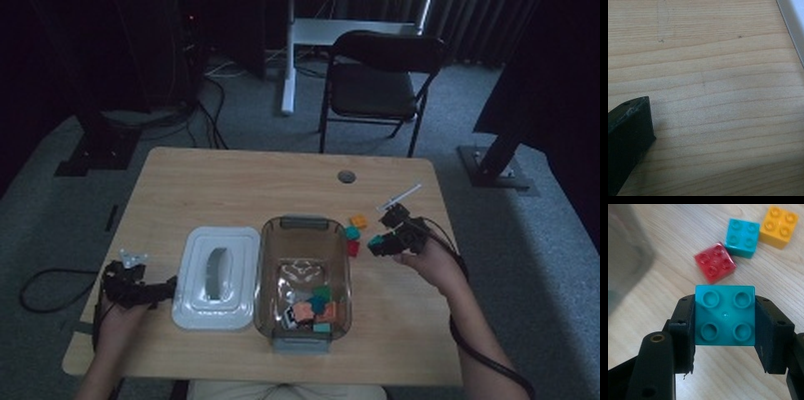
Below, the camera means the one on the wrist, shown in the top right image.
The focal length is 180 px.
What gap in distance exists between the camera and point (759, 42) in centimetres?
12.2

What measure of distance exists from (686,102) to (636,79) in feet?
0.119

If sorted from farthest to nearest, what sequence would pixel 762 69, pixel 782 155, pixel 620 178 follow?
1. pixel 762 69
2. pixel 782 155
3. pixel 620 178

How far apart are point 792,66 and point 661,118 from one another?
8.9 centimetres

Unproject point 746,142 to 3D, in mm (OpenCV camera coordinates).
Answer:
(22, 24, 94)

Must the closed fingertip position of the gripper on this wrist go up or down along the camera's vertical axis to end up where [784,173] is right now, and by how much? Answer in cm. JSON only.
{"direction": "down", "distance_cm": 3.1}

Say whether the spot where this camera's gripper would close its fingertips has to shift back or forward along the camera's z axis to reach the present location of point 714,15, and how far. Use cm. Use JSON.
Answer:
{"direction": "forward", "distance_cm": 2.3}

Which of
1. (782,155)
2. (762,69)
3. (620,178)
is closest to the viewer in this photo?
(620,178)

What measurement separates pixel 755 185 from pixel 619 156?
6.2cm

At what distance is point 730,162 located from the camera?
9.1cm

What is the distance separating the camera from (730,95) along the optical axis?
0.349ft

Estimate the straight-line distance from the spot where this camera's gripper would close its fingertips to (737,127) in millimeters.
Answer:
17

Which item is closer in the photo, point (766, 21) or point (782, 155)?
point (782, 155)

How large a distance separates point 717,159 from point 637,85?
67mm

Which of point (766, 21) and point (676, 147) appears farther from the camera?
point (766, 21)

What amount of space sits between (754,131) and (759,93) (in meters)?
0.024

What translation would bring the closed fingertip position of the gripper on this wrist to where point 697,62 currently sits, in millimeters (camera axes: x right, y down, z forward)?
(-26, -31, 6)

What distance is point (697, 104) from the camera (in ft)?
0.346

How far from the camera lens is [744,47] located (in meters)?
0.121

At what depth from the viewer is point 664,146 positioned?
97 millimetres

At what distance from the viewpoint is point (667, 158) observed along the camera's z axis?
9.4cm

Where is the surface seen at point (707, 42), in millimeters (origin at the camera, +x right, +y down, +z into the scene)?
(2, -39, 125)

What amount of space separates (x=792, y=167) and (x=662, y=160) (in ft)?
0.221

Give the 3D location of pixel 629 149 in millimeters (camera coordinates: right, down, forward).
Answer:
(-30, 21, 73)

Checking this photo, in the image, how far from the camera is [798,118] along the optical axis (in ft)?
0.317

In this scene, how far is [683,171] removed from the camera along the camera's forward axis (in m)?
0.091
